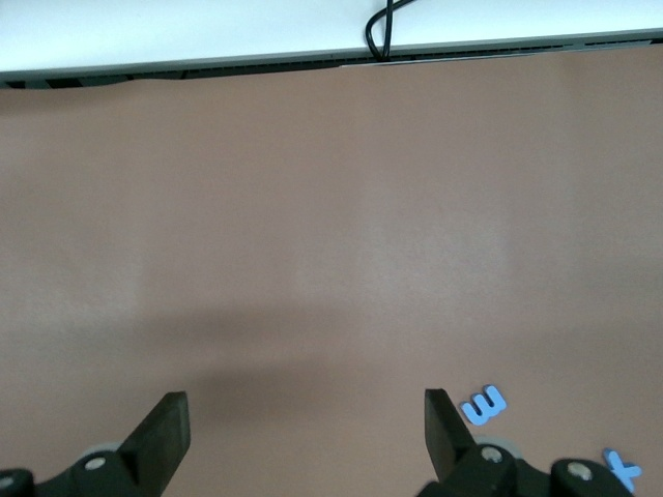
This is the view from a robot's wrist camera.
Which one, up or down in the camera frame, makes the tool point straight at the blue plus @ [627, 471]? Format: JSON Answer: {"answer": "down"}
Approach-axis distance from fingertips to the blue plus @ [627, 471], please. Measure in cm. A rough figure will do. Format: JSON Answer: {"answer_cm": 18}
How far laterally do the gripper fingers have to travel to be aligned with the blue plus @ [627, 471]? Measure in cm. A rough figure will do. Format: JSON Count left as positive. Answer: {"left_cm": -28}
